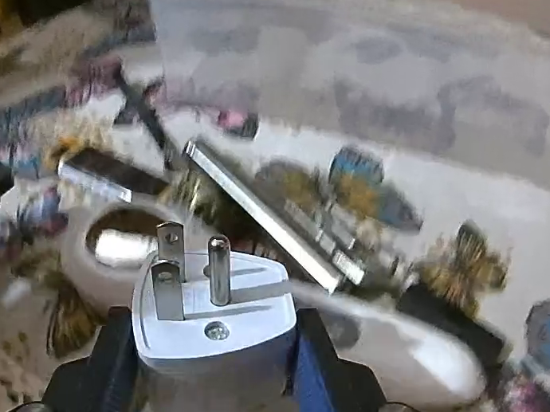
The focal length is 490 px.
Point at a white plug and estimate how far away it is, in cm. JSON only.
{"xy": [215, 317], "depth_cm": 10.9}
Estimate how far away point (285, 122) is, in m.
0.253
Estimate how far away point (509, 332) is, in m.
0.158
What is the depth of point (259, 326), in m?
0.106
